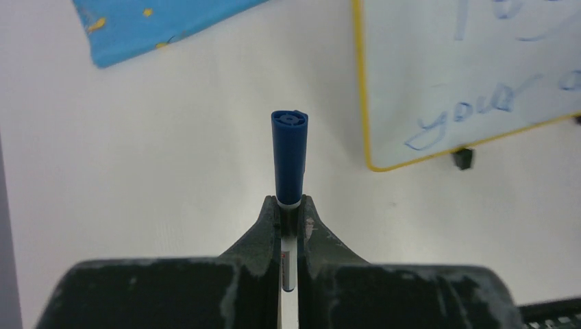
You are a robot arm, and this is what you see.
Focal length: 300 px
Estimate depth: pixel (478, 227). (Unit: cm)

Depth: 35.1 cm.

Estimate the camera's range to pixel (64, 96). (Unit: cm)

39.0 cm or so.

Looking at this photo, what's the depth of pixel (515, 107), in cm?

It's 29.9 cm away.

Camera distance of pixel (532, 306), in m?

Roughly 0.343 m.

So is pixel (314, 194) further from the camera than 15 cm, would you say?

Yes

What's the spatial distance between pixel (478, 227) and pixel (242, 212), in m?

I'd say 0.286 m.

